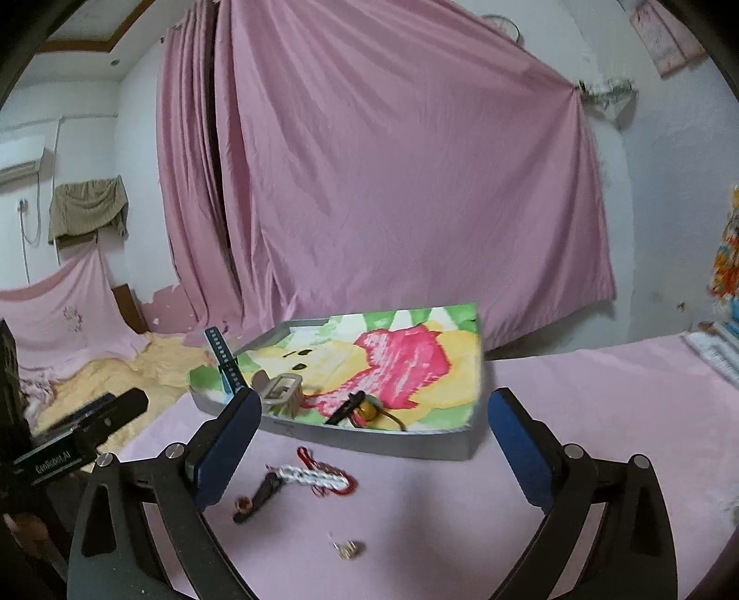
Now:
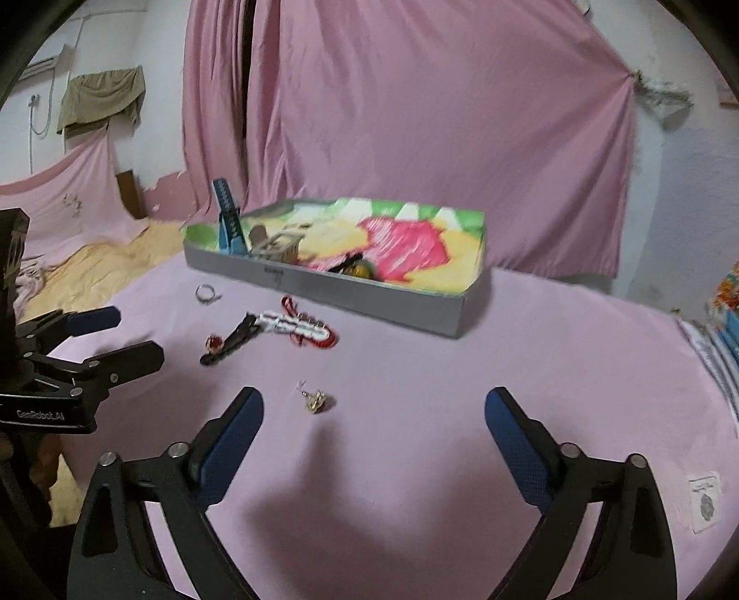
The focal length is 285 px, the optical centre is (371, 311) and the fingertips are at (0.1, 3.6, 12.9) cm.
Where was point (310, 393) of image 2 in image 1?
[341, 544]
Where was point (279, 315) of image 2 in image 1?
[297, 468]
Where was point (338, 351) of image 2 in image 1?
[359, 497]
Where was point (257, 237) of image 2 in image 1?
[259, 383]
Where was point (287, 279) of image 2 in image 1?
[298, 430]
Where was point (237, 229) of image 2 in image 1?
[239, 379]
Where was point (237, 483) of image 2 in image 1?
out of view
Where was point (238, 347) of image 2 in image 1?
[266, 502]
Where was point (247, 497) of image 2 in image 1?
out of view
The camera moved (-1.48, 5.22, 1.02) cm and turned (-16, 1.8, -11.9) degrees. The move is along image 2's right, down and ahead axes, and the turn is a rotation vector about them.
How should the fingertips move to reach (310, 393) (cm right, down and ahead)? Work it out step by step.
Same point in image 1: (341, 544)
Lens distortion: too large to triangulate
Estimated depth ≈ 16.5 cm
Right of the camera ≈ -3.7 cm
Down from the camera ≈ 5.0 cm
Offset = (right, down, depth) − fingertips = (-3.7, 5.0, 16.5) − (0.1, 3.6, 12.9) = (-3.8, 1.4, 3.6) cm
Would closing now pinch that exact spot? no
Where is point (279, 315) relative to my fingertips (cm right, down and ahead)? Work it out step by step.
Same point in image 1: (297, 468)
Lens distortion: too large to triangulate
Estimated depth ≈ 22.0 cm
Right of the camera ≈ -7.4 cm
Down from the camera ≈ 0.3 cm
Offset = (right, down, depth) − fingertips = (-7.4, 0.3, 22.0) − (0.1, 3.6, 12.9) = (-7.5, -3.3, 9.1) cm
Would closing now pinch that exact spot? no
